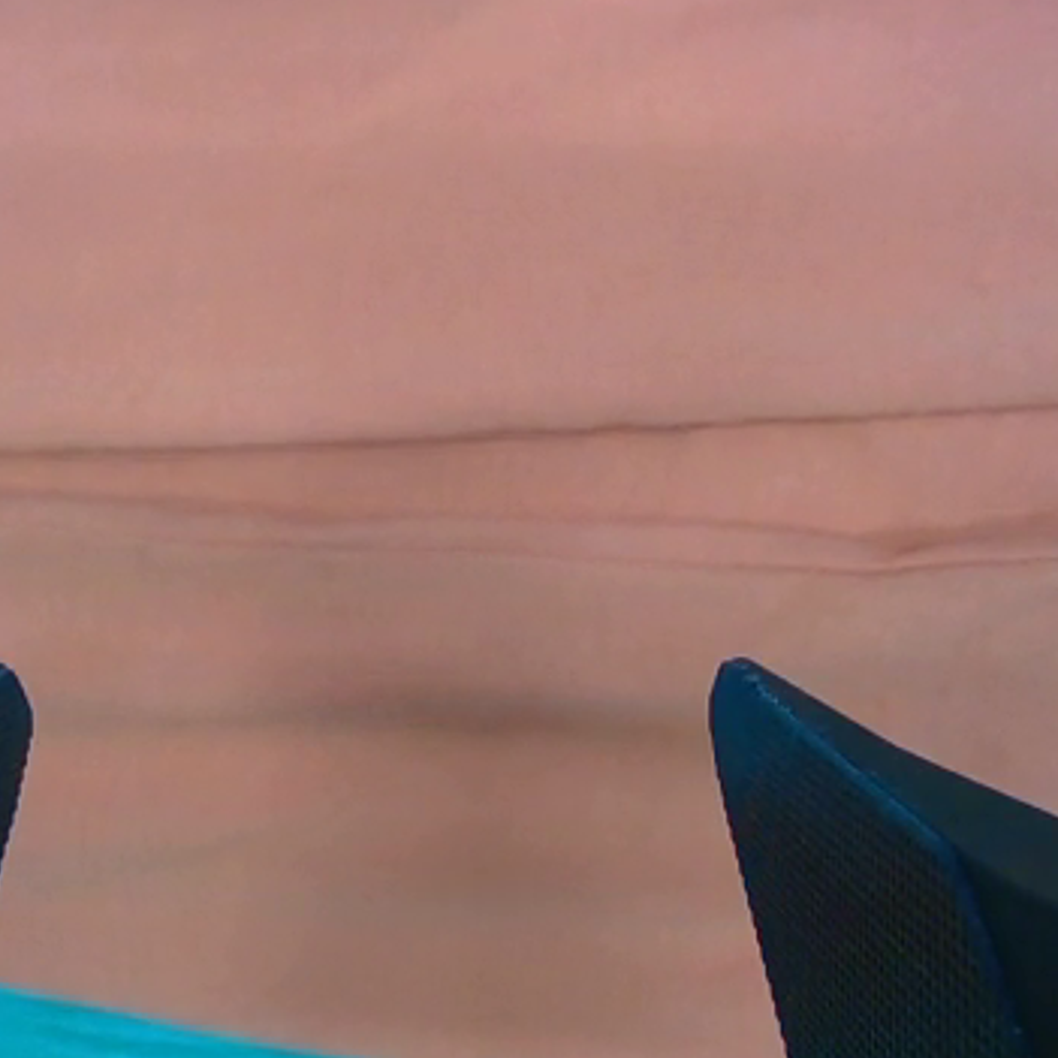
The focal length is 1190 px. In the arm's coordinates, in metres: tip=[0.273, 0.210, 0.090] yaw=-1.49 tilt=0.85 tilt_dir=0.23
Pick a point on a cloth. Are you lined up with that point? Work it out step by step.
Cloth: at (351, 327)
Where the gripper would land if lowered straight down: (443, 627)
Error right in the image: about -0.016 m
Error up in the image: about 0.057 m
Image right, in the arm's axes = (cos(yaw), sin(yaw)) = (cos(-1.49), sin(-1.49)) = (0.081, -0.997)
Image up, in the arm's axes = (-sin(yaw), cos(yaw)) = (0.997, 0.081)
Move = error right * image right + error up * image up = -0.016 * (0.081, -0.997) + 0.057 * (0.997, 0.081) = (0.056, 0.021) m
Goal = tip + move = (0.273, 0.210) + (0.056, 0.021) = (0.329, 0.231) m
Distance to move = sqrt(0.056^2 + 0.021^2) = 0.060 m
Lined up (within 0.02 m)? 0.060 >= 0.02, so no
